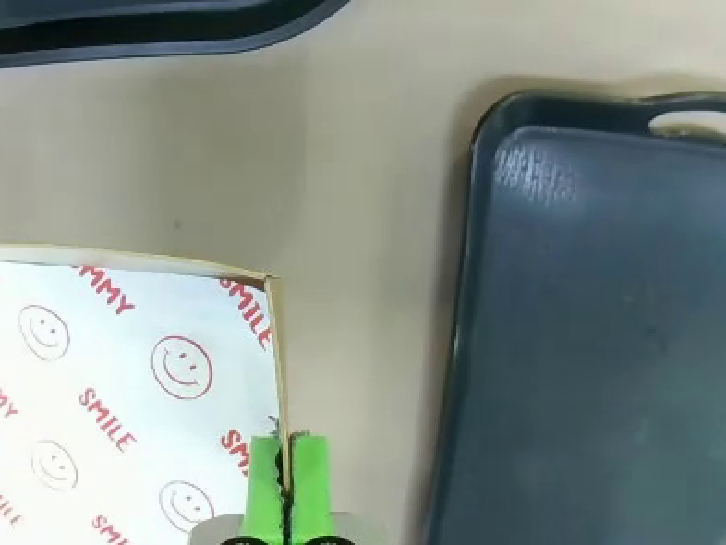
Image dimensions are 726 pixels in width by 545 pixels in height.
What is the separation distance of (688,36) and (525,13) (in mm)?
96

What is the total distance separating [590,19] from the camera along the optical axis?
320 mm

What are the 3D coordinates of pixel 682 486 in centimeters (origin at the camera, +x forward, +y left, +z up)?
(42.4, -23.0, -14.8)

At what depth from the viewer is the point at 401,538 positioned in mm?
427

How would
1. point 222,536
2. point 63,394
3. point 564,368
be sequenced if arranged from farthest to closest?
point 564,368
point 63,394
point 222,536

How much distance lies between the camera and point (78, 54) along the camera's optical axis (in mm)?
301

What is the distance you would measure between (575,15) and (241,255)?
21.7 centimetres

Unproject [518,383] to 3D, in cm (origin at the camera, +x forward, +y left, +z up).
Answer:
(38.4, -9.2, -6.4)

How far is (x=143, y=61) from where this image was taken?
31.4 centimetres

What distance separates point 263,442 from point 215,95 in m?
0.23

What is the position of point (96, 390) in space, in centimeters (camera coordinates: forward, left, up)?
(15.6, 6.6, -2.9)

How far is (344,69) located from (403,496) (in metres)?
0.26

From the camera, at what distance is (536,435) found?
1.305 ft

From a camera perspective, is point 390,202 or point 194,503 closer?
point 194,503

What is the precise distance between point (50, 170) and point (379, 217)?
178 millimetres

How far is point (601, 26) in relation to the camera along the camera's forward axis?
0.32 metres

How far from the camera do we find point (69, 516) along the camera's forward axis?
0.17 meters

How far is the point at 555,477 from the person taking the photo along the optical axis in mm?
410

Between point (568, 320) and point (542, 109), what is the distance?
0.12 m

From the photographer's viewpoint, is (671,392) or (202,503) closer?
(202,503)

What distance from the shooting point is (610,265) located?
36.4 cm

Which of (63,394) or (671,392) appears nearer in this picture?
(63,394)

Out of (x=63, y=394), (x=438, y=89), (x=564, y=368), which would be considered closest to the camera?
(x=63, y=394)
